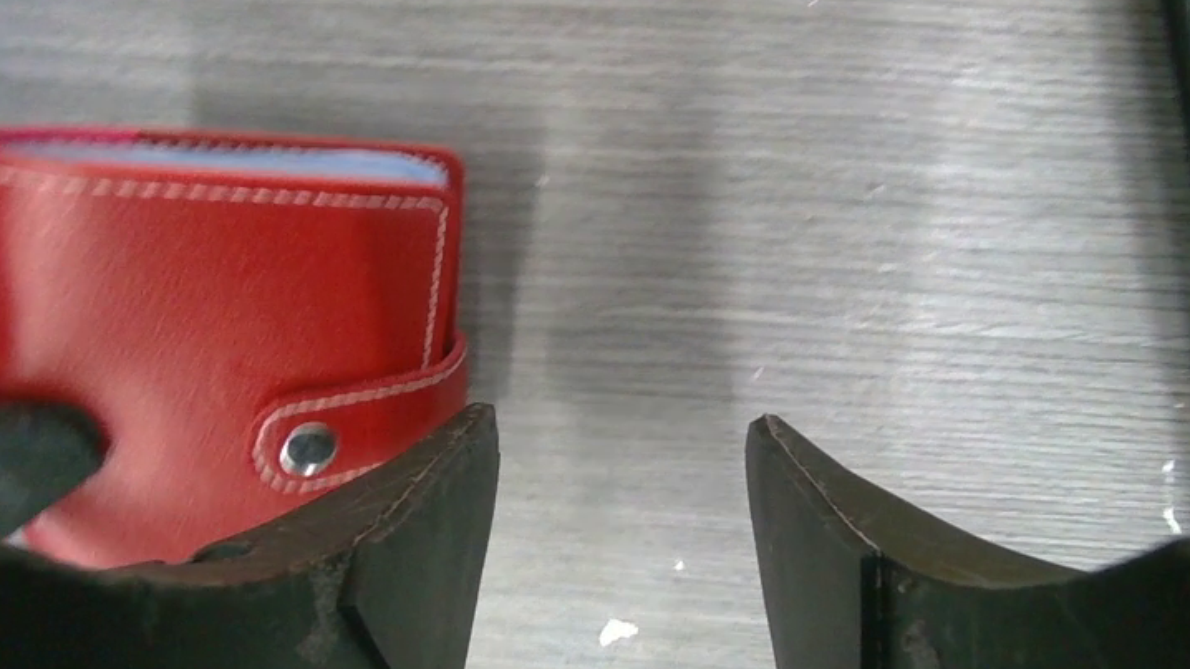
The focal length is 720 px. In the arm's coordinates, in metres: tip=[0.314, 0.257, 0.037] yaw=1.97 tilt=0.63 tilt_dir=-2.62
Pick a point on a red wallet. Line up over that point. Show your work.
Red wallet: pixel (219, 267)
Spot straight below the gripper: (631, 393)
Offset right in the picture ~ -0.064 m
Offset up in the picture ~ 0.037 m
Picture right, in the arm's axes = (cos(yaw), sin(yaw)) = (cos(1.97), sin(1.97)) = (-0.389, 0.921)
Picture up, in the arm's axes = (-sin(yaw), cos(yaw)) = (-0.921, -0.389)
Move = offset right * picture right + offset up * picture up = -0.064 * (-0.389, 0.921) + 0.037 * (-0.921, -0.389) = (-0.009, -0.073) m
Goal = tip + move = (0.314, 0.257) + (-0.009, -0.073) = (0.305, 0.184) m
Length of the move = sqrt((-0.009)**2 + (-0.073)**2) = 0.074 m
Lined up before moving (within 0.02 m)? 0.074 >= 0.02, so no
